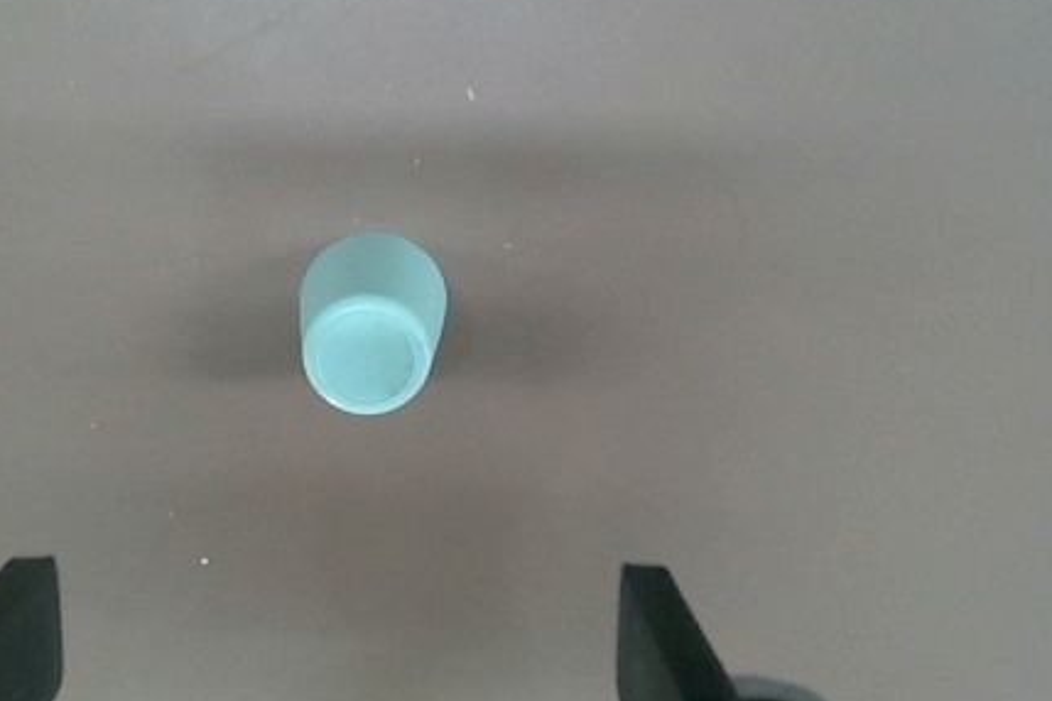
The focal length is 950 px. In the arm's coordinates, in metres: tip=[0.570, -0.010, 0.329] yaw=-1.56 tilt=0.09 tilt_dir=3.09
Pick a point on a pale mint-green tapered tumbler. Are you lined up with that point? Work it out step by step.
Pale mint-green tapered tumbler: at (373, 292)
Spot straight below the gripper: (386, 223)
Error right in the image ≈ -0.004 m
Error up in the image ≈ -0.016 m
Image right, in the arm's axes = (cos(yaw), sin(yaw)) = (cos(-1.56), sin(-1.56)) = (0.011, -1.000)
Image up, in the arm's axes = (-sin(yaw), cos(yaw)) = (1.000, 0.011)
Move = error right * image right + error up * image up = -0.004 * (0.011, -1.000) + (-0.016) * (1.000, 0.011) = (-0.016, 0.004) m
Goal = tip + move = (0.570, -0.010) + (-0.016, 0.004) = (0.554, -0.006) m
Distance to move = sqrt((-0.016)^2 + 0.004^2) = 0.016 m
Lined up (within 0.02 m)? 0.016 < 0.02, so yes
